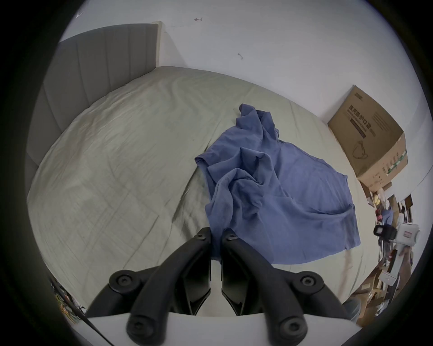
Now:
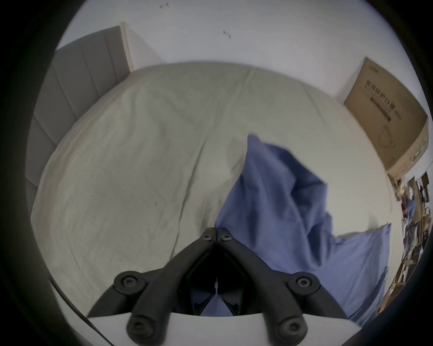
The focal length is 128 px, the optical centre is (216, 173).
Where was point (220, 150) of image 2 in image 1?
[228, 126]
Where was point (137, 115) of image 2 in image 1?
[176, 99]
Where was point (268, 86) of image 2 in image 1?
[262, 100]
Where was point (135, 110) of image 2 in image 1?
[173, 96]
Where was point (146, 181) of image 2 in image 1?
[188, 131]
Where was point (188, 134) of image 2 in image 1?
[211, 116]
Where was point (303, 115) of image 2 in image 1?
[282, 121]
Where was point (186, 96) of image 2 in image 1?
[208, 96]
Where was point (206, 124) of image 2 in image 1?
[221, 114]
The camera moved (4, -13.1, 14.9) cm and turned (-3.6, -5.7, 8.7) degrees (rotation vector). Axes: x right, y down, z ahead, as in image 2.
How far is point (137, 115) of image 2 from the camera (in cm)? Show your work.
Match in image 1: (176, 99)
Lens distortion: too large to triangulate
Estimated depth ≈ 24.1 cm
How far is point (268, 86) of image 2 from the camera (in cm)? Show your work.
Match in image 1: (262, 100)
Lens distortion: too large to triangulate
Estimated depth ≈ 36.8 cm
